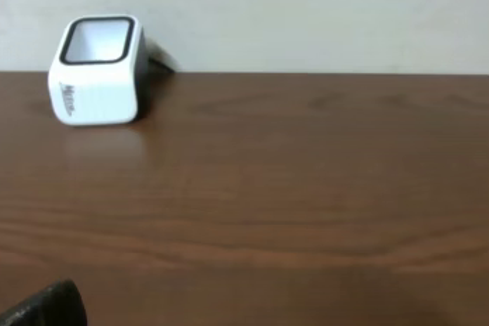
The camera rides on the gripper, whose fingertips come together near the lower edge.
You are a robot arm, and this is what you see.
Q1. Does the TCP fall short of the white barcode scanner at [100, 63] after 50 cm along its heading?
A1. No

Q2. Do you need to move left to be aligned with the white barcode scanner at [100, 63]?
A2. Yes

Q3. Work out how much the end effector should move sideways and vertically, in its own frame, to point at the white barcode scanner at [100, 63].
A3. Left: 21.1 cm / down: 4.7 cm

